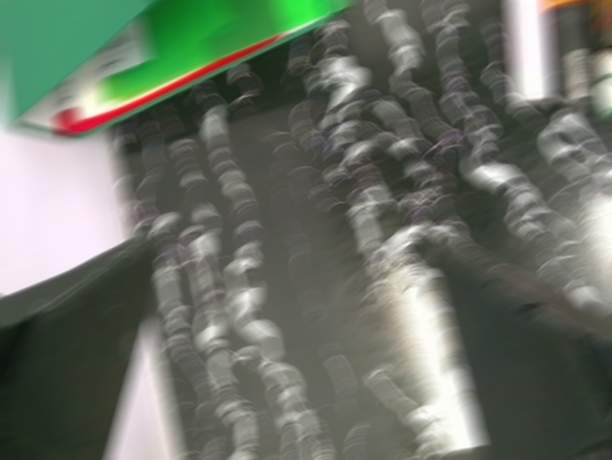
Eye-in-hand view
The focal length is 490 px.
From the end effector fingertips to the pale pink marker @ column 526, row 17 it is 28 centimetres.
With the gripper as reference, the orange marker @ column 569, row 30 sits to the right.
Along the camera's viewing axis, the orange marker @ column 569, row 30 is 33 centimetres out.
